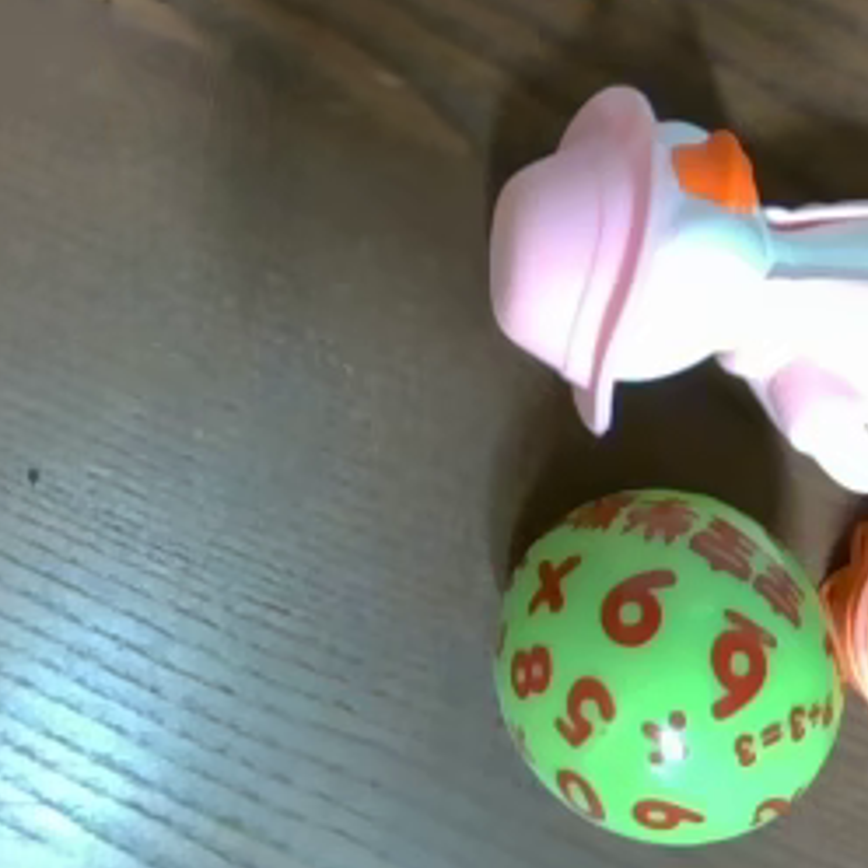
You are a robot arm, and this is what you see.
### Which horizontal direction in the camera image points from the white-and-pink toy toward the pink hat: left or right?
left

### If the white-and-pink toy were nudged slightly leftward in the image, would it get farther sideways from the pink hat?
no

